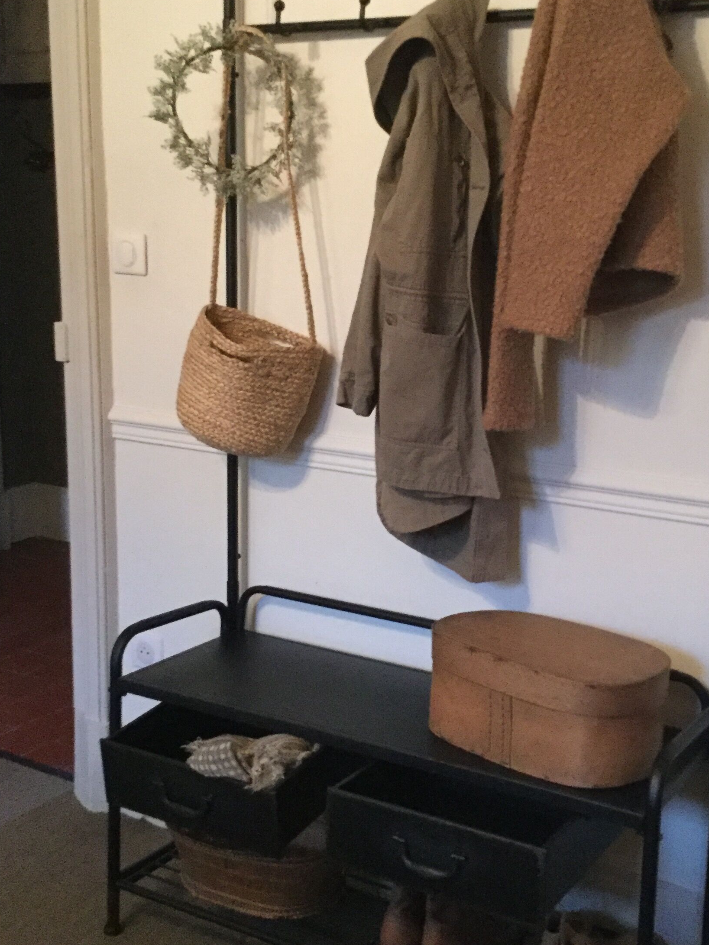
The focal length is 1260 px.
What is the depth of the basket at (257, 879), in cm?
228.0
